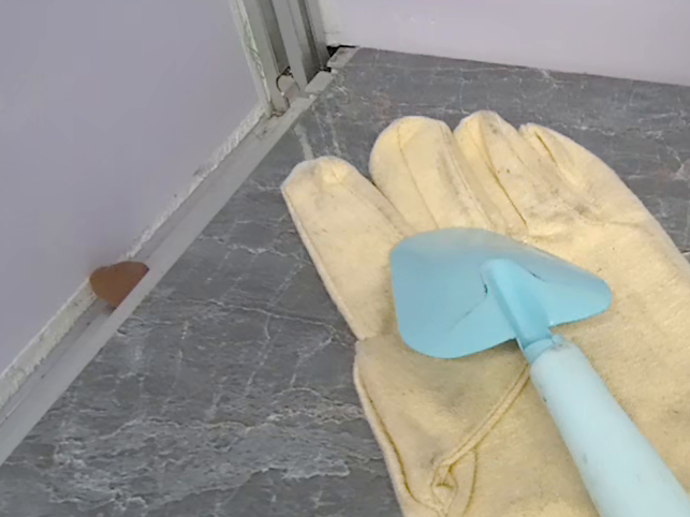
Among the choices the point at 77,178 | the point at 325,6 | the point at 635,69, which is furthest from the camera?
the point at 325,6

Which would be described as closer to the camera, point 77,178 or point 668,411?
point 668,411

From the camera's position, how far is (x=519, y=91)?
1.285 ft

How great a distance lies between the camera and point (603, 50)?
1.359ft

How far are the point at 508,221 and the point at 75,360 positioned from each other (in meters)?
0.167

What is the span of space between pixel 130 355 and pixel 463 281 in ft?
0.421

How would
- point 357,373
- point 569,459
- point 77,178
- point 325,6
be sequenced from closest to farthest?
point 569,459 < point 357,373 < point 77,178 < point 325,6

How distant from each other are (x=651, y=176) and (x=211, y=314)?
194mm

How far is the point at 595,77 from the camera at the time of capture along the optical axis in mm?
390

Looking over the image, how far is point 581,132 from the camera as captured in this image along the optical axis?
353mm

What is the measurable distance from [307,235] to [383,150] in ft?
0.179

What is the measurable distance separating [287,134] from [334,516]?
0.715 feet

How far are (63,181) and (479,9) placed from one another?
23.1 centimetres

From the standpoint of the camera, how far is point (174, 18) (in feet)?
1.376

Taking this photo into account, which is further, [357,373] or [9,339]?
[9,339]

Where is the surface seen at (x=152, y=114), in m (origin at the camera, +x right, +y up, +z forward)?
(-0.083, 0.060, 0.405)

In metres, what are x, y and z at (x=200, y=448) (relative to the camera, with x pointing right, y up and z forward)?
(-0.045, -0.059, 0.254)

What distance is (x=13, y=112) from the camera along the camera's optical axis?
1.147ft

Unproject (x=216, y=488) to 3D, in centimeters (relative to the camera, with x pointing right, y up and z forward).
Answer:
(-3.8, -6.8, 23.9)

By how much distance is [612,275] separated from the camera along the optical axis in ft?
0.848

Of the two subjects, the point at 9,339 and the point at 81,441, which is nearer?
the point at 81,441

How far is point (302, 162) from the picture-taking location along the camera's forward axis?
37.7 cm

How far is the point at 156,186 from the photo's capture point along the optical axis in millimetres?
406
